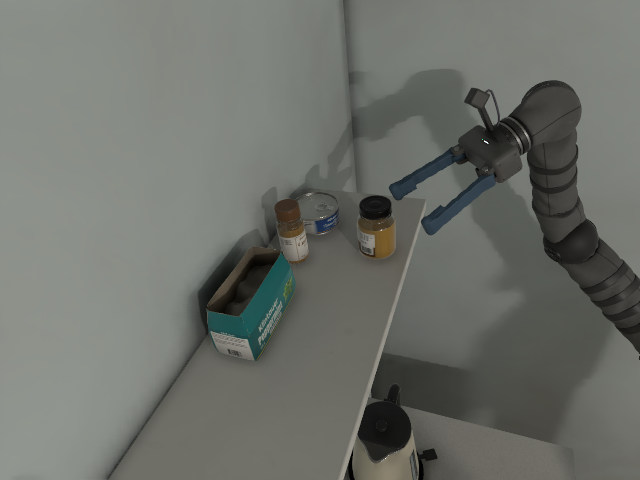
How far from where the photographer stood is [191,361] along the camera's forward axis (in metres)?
0.596

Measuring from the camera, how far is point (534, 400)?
1558 millimetres

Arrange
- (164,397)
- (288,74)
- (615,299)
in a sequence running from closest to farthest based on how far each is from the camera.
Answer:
(164,397), (288,74), (615,299)

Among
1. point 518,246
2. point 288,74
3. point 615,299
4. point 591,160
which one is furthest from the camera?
point 518,246

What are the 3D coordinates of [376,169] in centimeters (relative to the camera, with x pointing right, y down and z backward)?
(15.2, -19.0, -120.6)

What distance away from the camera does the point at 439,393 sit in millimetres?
1721

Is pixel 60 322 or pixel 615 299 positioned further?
pixel 615 299

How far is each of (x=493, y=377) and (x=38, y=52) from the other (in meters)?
1.588

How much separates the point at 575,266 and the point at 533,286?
0.397 metres

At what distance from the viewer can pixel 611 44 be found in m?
0.858

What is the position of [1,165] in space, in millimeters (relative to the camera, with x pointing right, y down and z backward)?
(-241, -56, -339)

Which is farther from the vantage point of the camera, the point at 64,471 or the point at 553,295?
the point at 553,295

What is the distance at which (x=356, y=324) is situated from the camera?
61.4 cm

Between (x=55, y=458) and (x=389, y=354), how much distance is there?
137.6 cm

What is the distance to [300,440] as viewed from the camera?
493 millimetres

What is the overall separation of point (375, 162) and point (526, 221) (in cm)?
41.5

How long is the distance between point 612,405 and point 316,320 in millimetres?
1319

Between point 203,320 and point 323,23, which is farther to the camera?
point 323,23

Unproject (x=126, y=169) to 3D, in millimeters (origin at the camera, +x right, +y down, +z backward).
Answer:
(-197, -72, -456)

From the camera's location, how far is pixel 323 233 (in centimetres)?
77.9

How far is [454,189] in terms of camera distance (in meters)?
1.162

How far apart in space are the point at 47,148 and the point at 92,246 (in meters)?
0.100

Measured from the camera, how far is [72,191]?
0.400 m
